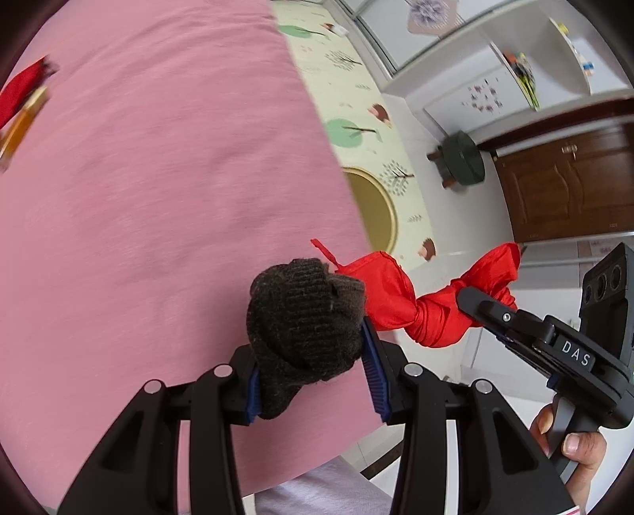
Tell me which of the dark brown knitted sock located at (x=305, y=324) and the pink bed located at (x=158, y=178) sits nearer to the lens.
The dark brown knitted sock

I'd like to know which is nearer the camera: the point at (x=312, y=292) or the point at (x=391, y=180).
The point at (x=312, y=292)

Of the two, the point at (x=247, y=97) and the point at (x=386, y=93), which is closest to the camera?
The point at (x=247, y=97)

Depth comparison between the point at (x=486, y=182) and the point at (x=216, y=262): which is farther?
The point at (x=486, y=182)

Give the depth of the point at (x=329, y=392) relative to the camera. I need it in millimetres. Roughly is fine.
Around 253 millimetres

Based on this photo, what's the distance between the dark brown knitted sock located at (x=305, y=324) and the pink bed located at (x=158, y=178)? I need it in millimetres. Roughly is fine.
Around 213 millimetres

